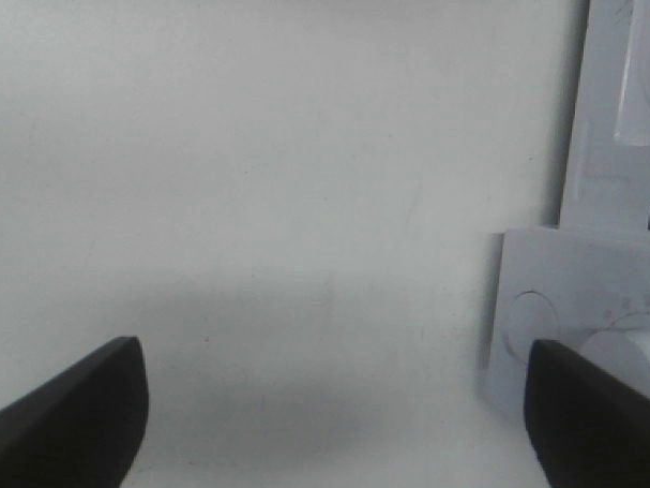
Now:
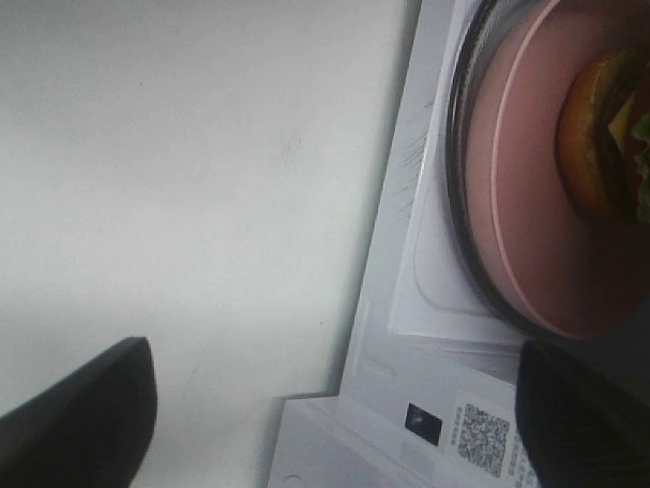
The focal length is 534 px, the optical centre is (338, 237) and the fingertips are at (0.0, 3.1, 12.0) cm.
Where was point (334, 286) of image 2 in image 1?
[540, 121]
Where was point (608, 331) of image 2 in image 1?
out of view
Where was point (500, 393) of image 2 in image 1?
out of view
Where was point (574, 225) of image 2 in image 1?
out of view
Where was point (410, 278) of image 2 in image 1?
[637, 88]
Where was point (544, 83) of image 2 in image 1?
out of view
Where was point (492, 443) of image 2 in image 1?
out of view
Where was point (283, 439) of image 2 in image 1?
[506, 266]
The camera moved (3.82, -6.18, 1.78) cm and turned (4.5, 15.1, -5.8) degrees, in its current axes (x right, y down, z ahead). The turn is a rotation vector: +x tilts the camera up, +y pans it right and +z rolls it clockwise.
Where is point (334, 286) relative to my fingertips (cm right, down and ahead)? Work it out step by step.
In image 1: (540, 121)
Lens distortion: small
Corrected for the turn = (540, 121) rotated by (-4.5, -15.1, 5.8) degrees = (397, 183)
Disparity in y = 183 - 286 = -103 px
Pixels from centre = 183 - 237 = -54 px
Depth = (focal length * move down - pixels from centre * move ahead) / disparity = (534 * (-6.18) - (-54) * 1.78) / (-103) = (-3300.12 - (-96.12)) / (-103) = -3204 / (-103) = 31.1 cm
Right of the camera = (x - centre x) * depth / focal length = (334 - 338) * 31.1 / 534 = -0.2 cm
Down from the camera = (y - centre y) * depth / focal length = (286 - 237) * 31.1 / 534 = 2.9 cm
From the fingertips = (right, down, depth) - fingertips = (-0.2, 2.9, 31.1) - (0.0, 3.1, 12.0) = (-0.2, -0.2, 19.1) cm
If I closed now, would that point be between the fingertips? no
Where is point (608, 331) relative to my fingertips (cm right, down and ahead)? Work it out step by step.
In image 1: out of view, so can't triangulate
Depth by eye: about 32.5 cm
Right of the camera = (x - centre x) * depth / focal length = (608 - 338) * 32.5 / 534 = 16.4 cm
Down from the camera = (y - centre y) * depth / focal length = (331 - 237) * 32.5 / 534 = 5.7 cm
From the fingertips = (right, down, depth) - fingertips = (16.4, 5.7, 32.5) - (0.0, 3.1, 12.0) = (16.4, 2.6, 20.5) cm
If I closed now, would that point be between the fingertips? no
